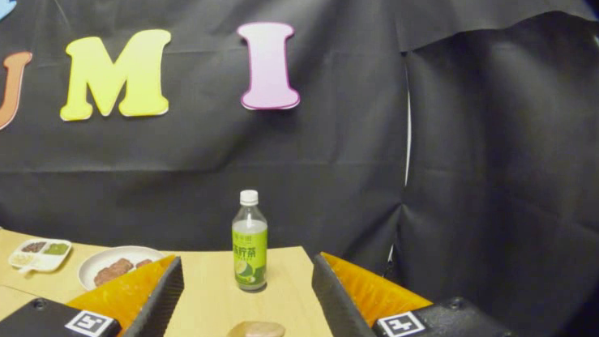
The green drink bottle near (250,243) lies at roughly 41.6 centimeters from the camera.
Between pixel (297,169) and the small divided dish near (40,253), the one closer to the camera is the small divided dish near (40,253).
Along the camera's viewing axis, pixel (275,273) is 50.9 centimeters out.
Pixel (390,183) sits 82.0 centimeters from the camera.
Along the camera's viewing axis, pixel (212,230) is 72.1 centimeters out.
